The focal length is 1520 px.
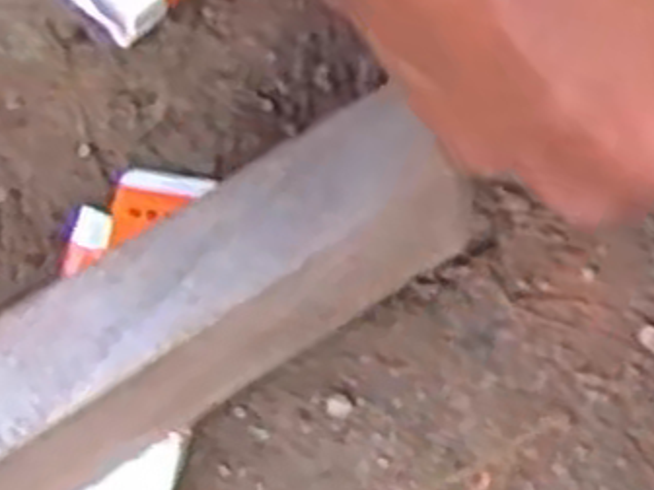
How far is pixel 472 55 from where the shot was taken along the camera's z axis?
11.12 inches

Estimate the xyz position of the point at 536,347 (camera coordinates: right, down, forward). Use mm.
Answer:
(71, 35, 518)

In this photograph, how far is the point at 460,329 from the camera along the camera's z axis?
0.519m

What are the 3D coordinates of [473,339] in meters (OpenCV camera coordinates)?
(0.050, 0.032, 0.517)

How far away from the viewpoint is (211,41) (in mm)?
545

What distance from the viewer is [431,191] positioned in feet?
1.492

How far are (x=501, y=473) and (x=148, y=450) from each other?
117 millimetres

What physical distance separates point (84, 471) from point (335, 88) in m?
0.164

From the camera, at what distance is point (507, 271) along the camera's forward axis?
20.68 inches

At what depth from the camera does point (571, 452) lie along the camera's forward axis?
0.509 meters

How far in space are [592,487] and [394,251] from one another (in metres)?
0.108

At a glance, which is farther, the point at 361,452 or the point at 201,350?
the point at 361,452

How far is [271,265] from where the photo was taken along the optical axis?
0.446 metres

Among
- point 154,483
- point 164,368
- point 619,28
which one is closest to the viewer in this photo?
point 619,28

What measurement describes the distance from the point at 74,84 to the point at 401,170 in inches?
5.68

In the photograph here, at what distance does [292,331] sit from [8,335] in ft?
0.297

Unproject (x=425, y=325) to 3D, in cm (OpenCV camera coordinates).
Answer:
(3.3, 2.7, 51.7)

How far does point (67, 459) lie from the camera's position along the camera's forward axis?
1.502 feet

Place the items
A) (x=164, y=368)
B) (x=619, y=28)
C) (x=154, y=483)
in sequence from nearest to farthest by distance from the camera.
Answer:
(x=619, y=28) → (x=164, y=368) → (x=154, y=483)

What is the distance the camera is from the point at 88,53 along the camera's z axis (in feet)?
1.776

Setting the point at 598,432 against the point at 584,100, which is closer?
the point at 584,100

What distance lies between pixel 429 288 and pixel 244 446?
8.2 cm

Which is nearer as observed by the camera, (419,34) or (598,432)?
(419,34)
